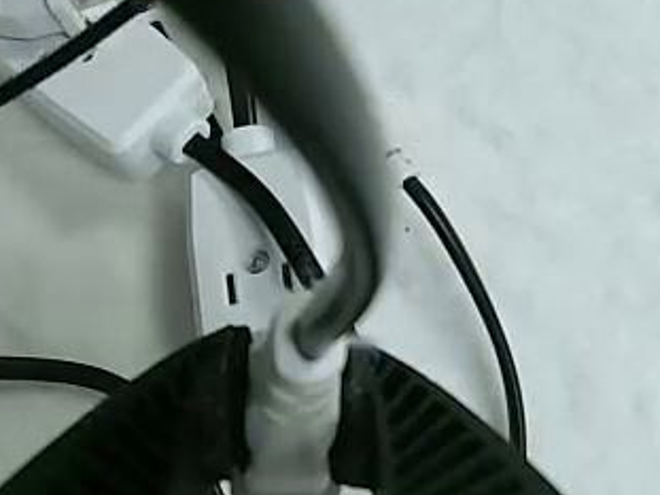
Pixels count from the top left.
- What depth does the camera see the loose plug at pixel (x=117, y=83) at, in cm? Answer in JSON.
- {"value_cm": 20.8}
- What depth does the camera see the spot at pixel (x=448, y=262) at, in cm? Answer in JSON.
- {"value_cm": 22.0}
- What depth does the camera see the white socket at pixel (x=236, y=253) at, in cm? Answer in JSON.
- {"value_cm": 20.0}
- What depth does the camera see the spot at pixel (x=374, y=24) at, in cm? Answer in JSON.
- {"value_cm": 23.9}
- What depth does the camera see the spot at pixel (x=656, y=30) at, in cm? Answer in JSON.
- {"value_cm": 23.7}
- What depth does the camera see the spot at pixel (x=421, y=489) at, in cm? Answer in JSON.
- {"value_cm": 10.5}
